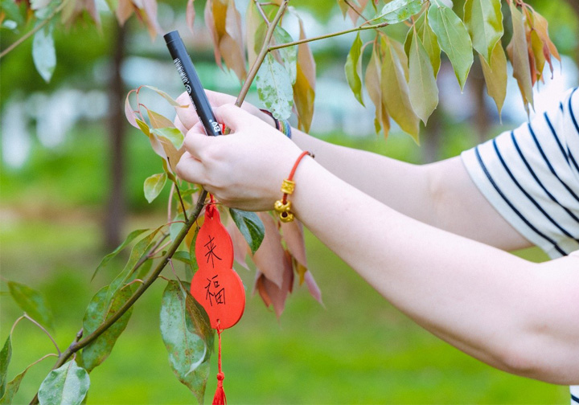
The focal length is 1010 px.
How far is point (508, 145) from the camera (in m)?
1.081
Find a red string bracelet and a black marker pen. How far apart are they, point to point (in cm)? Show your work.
Red string bracelet: pixel (287, 190), depth: about 77.4 cm
Black marker pen: pixel (192, 83), depth: about 83.9 cm
Offset across the image: about 12.0 cm
Depth offset = 83.9 - 77.4 = 6.5 cm
Distance = sqrt(offset across the image^2 + depth offset^2) = sqrt(12.0^2 + 6.5^2) = 13.6 cm
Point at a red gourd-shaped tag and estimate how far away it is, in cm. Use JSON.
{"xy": [216, 273], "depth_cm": 84.7}
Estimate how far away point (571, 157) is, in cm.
100.0
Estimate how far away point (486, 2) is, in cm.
82.5
